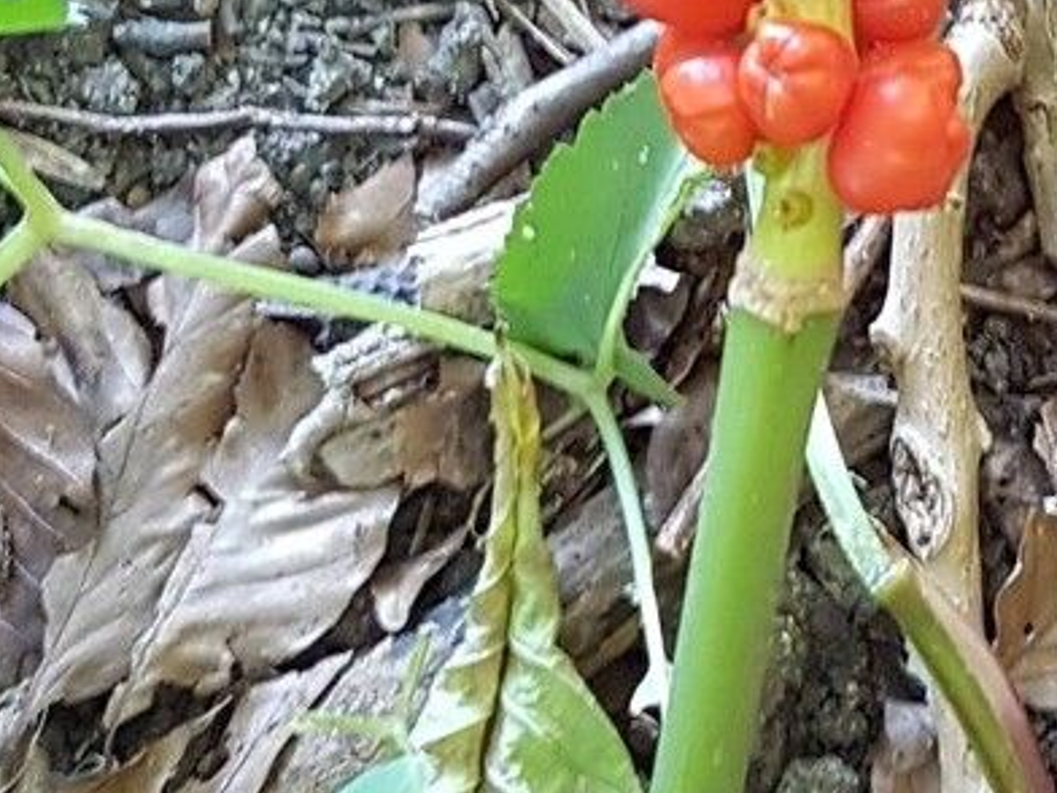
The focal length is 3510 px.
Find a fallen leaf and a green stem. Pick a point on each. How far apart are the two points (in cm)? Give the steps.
Fallen leaf: pixel (160, 454), depth: about 35.5 cm
Green stem: pixel (715, 694), depth: about 28.5 cm
Difference across the image: about 6.0 cm
Depth difference = 35.5 - 28.5 = 7.0 cm
Straight-line distance = sqrt(difference across the image^2 + depth difference^2) = sqrt(6.0^2 + 7.0^2) = 9.2 cm
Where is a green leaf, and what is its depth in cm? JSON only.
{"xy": [527, 732], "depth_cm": 32.4}
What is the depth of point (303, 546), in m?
0.352
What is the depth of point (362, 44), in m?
0.372
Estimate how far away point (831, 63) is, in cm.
25.8
